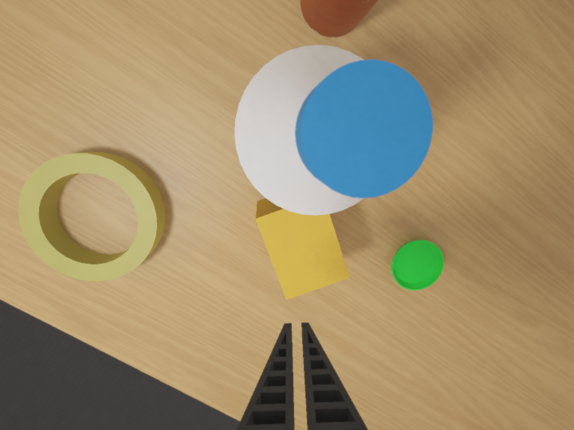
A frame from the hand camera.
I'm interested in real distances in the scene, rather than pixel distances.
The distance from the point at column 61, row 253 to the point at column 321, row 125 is 28 centimetres.
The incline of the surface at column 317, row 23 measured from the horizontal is 90 deg.
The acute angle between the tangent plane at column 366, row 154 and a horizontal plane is 0 deg.
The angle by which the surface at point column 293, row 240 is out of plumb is 90 deg.
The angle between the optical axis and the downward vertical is 14 deg.
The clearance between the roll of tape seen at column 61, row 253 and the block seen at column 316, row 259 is 8 centimetres.
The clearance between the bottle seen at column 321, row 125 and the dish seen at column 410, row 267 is 11 centimetres.
